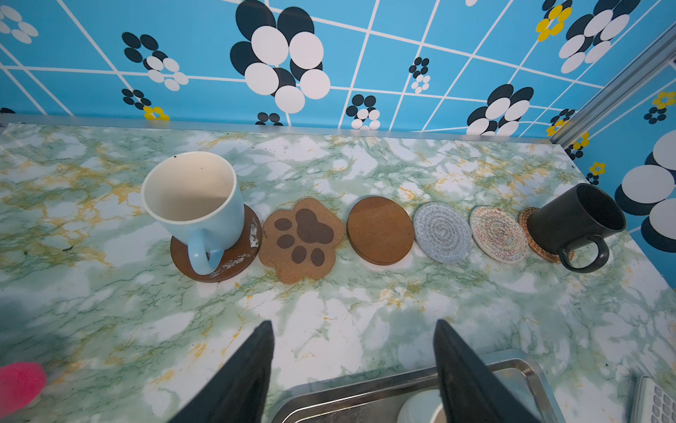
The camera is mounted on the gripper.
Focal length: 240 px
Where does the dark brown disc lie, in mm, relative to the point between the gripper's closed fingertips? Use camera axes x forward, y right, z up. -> (222, -154, -30)
